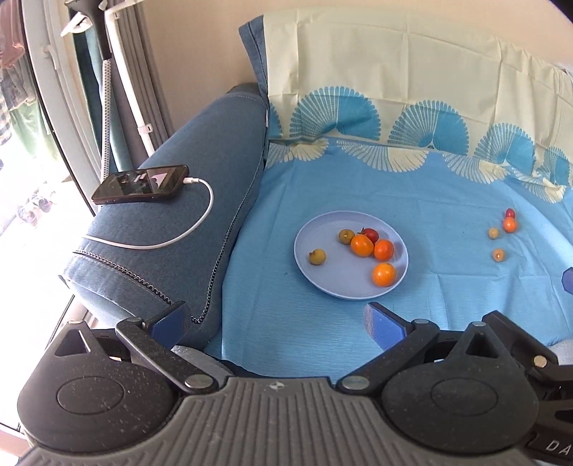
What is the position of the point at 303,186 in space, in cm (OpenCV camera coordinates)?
(5.6, -12.4, 60.4)

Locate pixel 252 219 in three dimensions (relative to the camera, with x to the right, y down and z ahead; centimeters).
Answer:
(-5.3, -4.1, 51.9)

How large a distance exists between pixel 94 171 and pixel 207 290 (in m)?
0.938

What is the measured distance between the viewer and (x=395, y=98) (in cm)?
61.6

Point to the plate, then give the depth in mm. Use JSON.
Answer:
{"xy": [322, 277], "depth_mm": 423}

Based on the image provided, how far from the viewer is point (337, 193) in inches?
23.01

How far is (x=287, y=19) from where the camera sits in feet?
1.801

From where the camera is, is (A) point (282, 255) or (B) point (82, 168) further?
(B) point (82, 168)

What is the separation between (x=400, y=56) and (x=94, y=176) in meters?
1.202

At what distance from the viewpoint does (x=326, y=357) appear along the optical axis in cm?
33.8

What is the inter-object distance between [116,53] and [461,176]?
105.0cm

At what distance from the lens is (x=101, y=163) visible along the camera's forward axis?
2.087 feet

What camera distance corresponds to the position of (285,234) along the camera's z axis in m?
0.499

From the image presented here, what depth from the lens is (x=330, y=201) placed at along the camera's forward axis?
1.859 ft

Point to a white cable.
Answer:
[192, 228]

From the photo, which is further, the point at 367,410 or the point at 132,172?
the point at 132,172

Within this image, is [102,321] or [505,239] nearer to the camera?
[102,321]

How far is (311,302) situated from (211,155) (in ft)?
1.025

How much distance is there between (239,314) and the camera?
37.1 centimetres

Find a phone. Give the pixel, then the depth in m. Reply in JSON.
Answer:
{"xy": [140, 184], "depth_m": 0.358}
